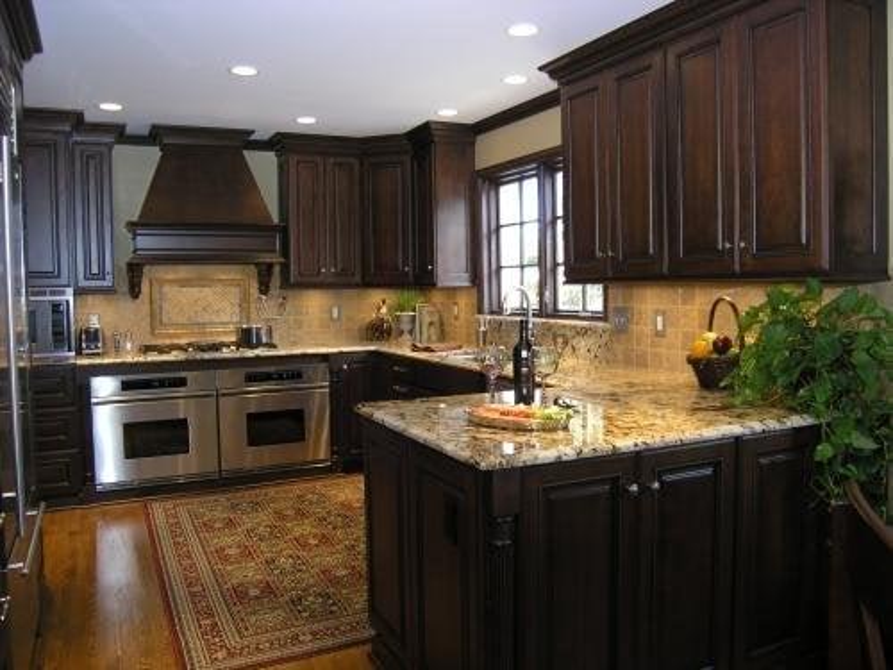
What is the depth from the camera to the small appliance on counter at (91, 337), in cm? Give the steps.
Opposite edges: (89, 314), (91, 355)
Physical size parallel to the image plane ~ 28.5 cm
Size in pixels = sqrt((91 - 89)**2 + (355 - 314)**2) = 41 px
Focal length ~ 800 px
Depth = focal length * physical size / size in pixels = 800 * 28.5 / 41 = 556.1 cm
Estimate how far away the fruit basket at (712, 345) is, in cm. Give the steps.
Opposite edges: (738, 307), (698, 386)
Physical size parallel to the image plane ~ 35.4 cm
Size in pixels = sqrt((738 - 698)**2 + (386 - 307)**2) = 89 px
Depth = focal length * physical size / size in pixels = 800 * 35.4 / 89 = 318.2 cm
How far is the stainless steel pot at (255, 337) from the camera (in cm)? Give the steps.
Opposite edges: (236, 338), (273, 335)
Physical size parallel to the image plane ~ 27.8 cm
Size in pixels = sqrt((273 - 236)**2 + (338 - 335)**2) = 37 px
Depth = focal length * physical size / size in pixels = 800 * 27.8 / 37 = 601.1 cm
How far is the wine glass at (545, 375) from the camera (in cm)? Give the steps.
Opposite edges: (546, 345), (547, 402)
Physical size parallel to the image plane ~ 20.0 cm
Size in pixels = sqrt((547 - 546)**2 + (402 - 345)**2) = 57 px
Depth = focal length * physical size / size in pixels = 800 * 20.0 / 57 = 280.7 cm
